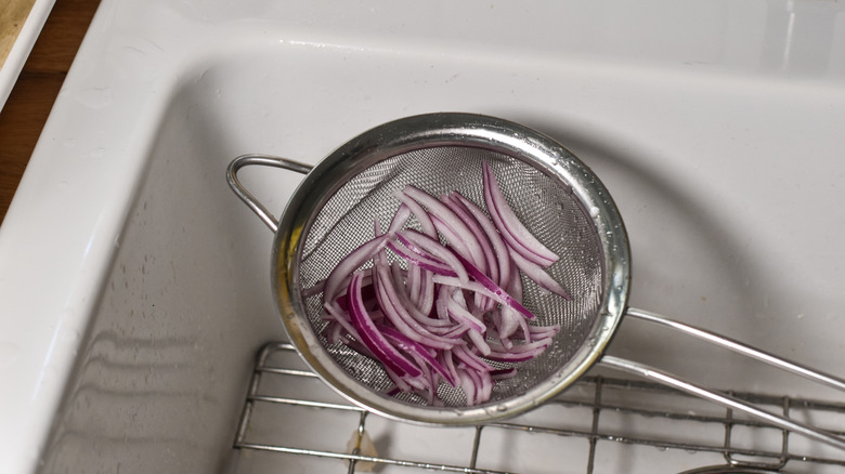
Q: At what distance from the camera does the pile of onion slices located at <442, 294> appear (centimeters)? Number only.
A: 57.4
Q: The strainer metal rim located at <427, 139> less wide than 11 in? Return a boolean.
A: True
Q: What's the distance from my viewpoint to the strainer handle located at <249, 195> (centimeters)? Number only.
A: 53.2
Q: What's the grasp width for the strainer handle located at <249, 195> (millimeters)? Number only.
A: 36
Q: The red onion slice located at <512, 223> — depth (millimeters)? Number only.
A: 572
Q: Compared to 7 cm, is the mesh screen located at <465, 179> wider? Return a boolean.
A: True
